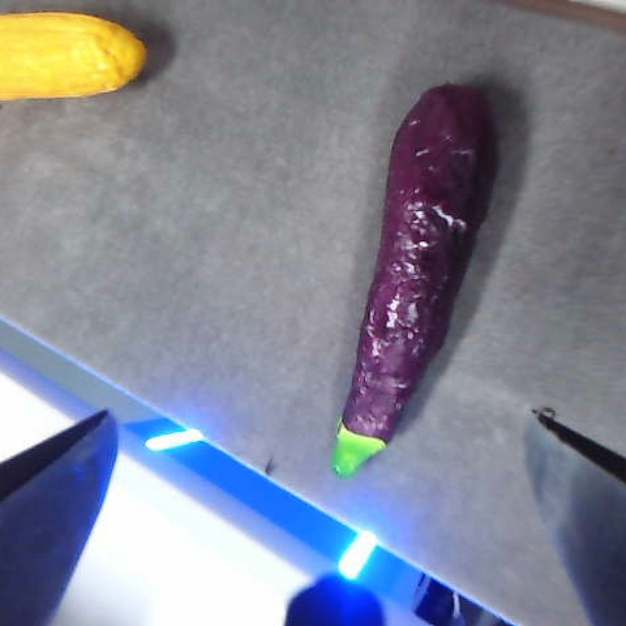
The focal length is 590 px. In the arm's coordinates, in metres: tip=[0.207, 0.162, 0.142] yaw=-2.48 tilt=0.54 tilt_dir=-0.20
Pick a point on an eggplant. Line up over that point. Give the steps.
Eggplant: at (441, 168)
Spot straight below the gripper: (434, 381)
Error right in the image ≈ 0.010 m
Error up in the image ≈ 0.081 m
Image right, in the arm's axes = (cos(yaw), sin(yaw)) = (cos(-2.48), sin(-2.48)) = (-0.789, -0.614)
Image up, in the arm's axes = (-sin(yaw), cos(yaw)) = (0.614, -0.789)
Move = error right × image right + error up × image up = 0.010 × (-0.789, -0.614) + 0.081 × (0.614, -0.789) = (0.042, -0.070) m
Goal = tip + move = (0.207, 0.162) + (0.042, -0.070) = (0.249, 0.092) m
Distance to move = √(0.042² + (-0.070)²) = 0.082 m
Lined up already (within 0.02 m)? 0.082 ≥ 0.02, so no
